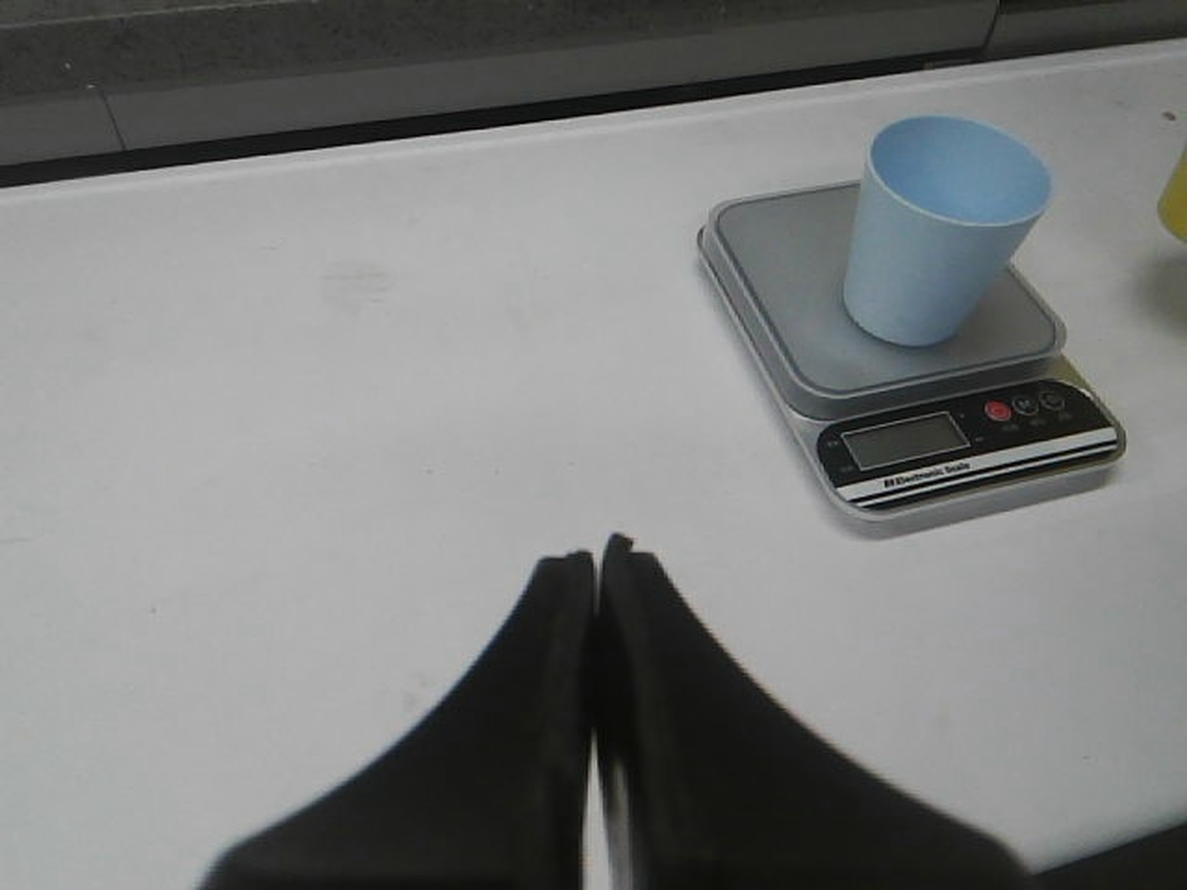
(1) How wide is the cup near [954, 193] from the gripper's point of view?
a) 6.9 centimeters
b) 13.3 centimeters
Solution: a) 6.9 centimeters
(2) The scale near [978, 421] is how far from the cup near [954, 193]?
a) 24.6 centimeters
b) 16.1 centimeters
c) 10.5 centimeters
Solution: c) 10.5 centimeters
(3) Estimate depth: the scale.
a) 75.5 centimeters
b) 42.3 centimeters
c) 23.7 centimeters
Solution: b) 42.3 centimeters
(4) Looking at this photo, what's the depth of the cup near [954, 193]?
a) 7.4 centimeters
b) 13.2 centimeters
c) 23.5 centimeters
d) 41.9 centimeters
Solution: d) 41.9 centimeters
